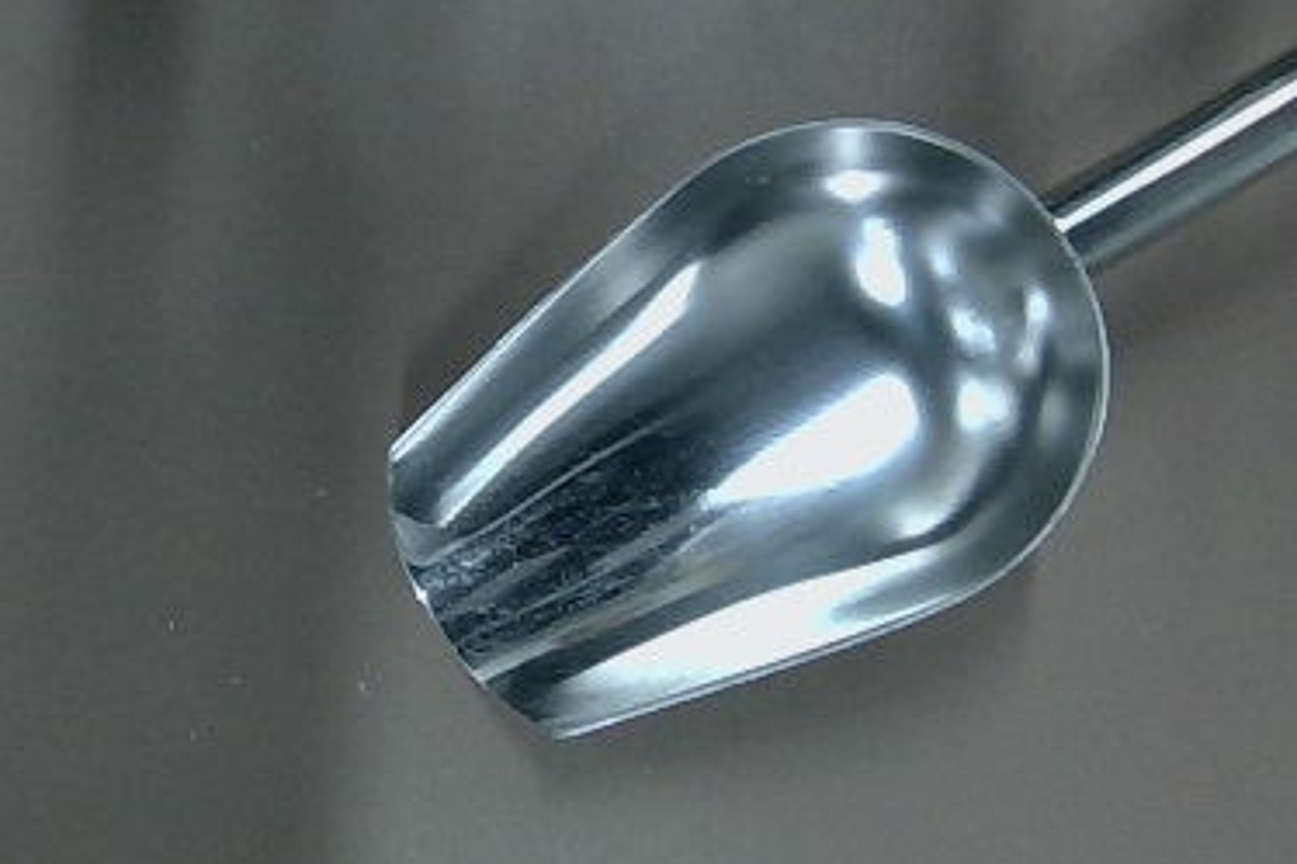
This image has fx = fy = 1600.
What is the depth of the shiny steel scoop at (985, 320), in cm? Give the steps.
Real span ≈ 7.8 cm
Edges: (916, 129), (1057, 517)
Span in pixels = √((1057 − 916)² + (517 − 129)²) = 413 px
Distance from the camera = focal length × real span / span in pixels = 1600 × 7.8 / 413 = 30.2 cm
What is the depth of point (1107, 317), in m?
0.34
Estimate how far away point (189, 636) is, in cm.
34.6
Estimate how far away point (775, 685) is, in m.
0.34
